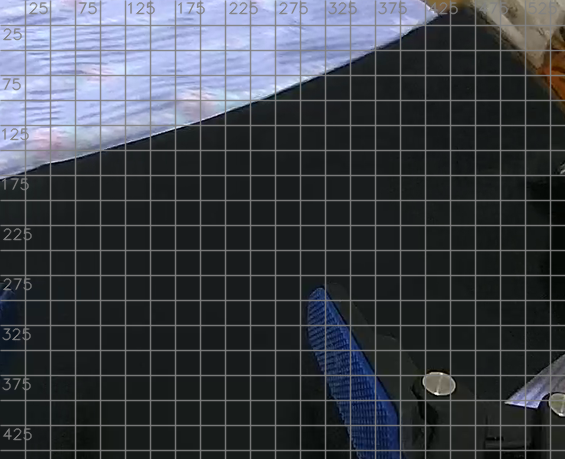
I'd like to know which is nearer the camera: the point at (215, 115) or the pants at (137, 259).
the pants at (137, 259)
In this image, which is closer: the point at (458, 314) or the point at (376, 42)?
the point at (458, 314)
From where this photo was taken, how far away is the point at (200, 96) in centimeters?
26.2 cm
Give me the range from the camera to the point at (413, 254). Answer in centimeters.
22.9 cm
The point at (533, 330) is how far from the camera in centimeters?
21.9 cm
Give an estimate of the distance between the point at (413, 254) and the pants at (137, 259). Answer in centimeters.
13.2 cm
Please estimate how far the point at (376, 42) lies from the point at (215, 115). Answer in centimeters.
15.4 cm
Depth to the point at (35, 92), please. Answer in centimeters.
23.9 cm
